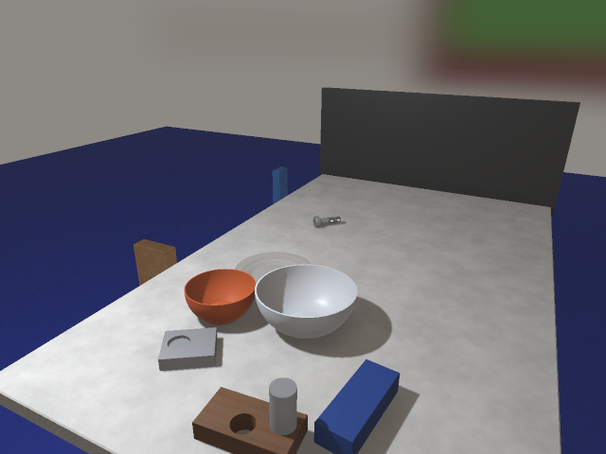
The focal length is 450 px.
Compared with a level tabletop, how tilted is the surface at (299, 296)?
47 degrees
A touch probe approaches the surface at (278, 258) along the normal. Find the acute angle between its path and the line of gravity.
20 degrees
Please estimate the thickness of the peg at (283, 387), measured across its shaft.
3.4 cm
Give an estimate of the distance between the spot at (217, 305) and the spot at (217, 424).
22.4 cm
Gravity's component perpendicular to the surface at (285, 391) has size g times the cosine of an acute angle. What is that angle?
0 degrees
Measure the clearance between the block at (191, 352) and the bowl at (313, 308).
7.7 cm
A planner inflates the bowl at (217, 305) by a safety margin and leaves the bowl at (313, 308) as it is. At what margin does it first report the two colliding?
0.6 cm
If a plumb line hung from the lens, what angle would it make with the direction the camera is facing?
67 degrees
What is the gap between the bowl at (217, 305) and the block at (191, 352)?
1.5 cm
